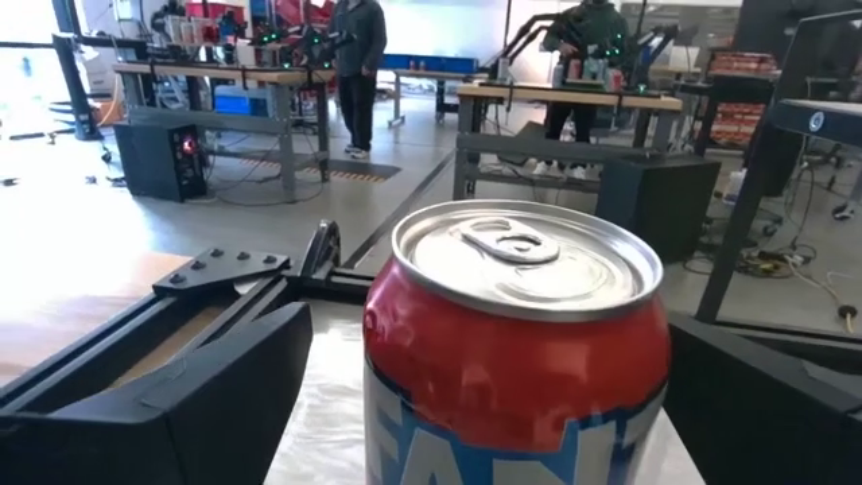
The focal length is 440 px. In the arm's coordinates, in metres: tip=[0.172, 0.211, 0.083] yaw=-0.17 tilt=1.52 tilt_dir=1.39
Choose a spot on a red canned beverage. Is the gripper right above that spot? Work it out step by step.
Red canned beverage: at (516, 324)
Going straight down, the gripper lands at: (475, 323)
Gap right in the picture ≈ 0.001 m
Gap up in the picture ≈ -0.029 m
Picture right, in the arm's axes = (cos(yaw), sin(yaw)) = (cos(-0.17), sin(-0.17)) = (0.986, -0.169)
Picture up, in the arm's axes = (-sin(yaw), cos(yaw)) = (0.169, 0.986)
Move = gap right * picture right + gap up * picture up = 0.001 * (0.986, -0.169) + (-0.029) * (0.169, 0.986) = (-0.004, -0.029) m
New position = tip + move = (0.172, 0.211) + (-0.004, -0.029) = (0.168, 0.182) m
Length of the move = sqrt((-0.004)^2 + (-0.029)^2) = 0.029 m
Lined up (within 0.02 m)? 0.029 >= 0.02, so no
